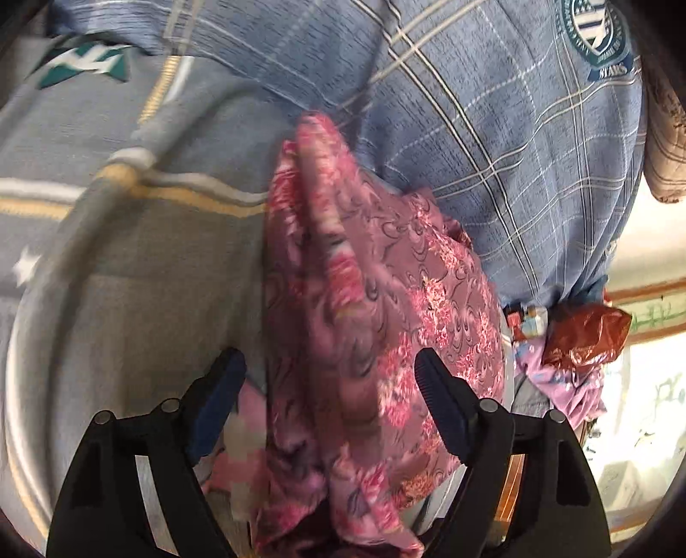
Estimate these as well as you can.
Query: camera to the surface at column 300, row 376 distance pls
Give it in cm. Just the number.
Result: 12.2
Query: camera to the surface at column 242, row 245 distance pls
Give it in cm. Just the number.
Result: 13.2
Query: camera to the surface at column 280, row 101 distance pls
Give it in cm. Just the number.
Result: 16.7
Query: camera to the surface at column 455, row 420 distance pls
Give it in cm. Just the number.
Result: 7.3
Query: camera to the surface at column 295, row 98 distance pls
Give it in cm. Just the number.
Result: 16.5
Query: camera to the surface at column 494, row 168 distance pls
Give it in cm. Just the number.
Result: 21.7
